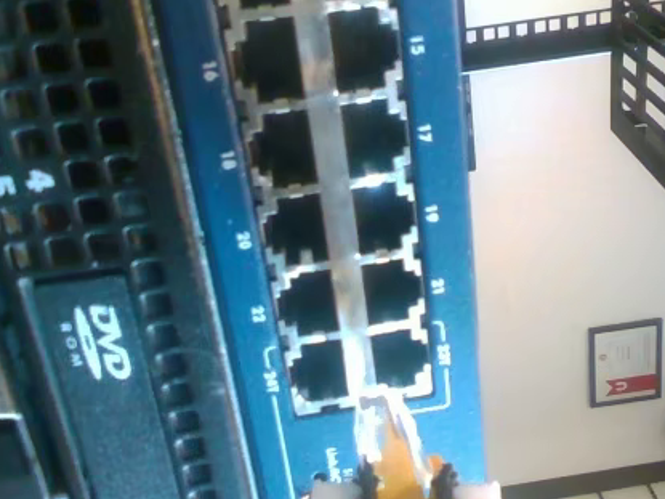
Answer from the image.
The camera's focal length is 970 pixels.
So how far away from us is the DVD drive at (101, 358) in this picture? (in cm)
approx. 15.6cm
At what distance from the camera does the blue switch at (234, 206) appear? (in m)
approx. 0.158m
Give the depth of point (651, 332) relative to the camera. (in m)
approx. 4.336m
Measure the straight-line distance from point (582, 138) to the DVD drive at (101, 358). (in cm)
approx. 379.2cm
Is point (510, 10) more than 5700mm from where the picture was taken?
no
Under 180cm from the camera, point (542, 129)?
no
